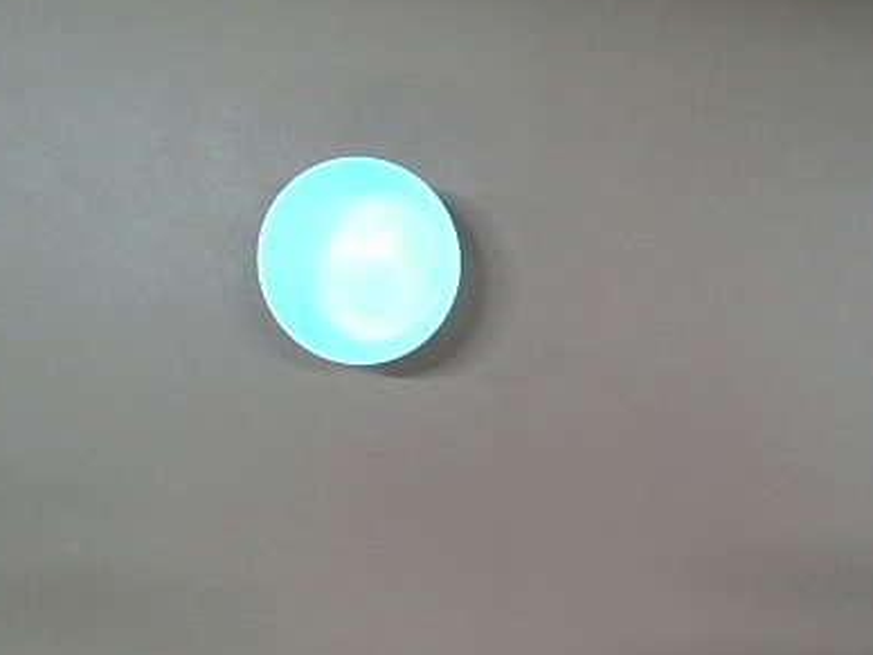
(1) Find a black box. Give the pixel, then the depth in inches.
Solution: I don't see any black box in this image.
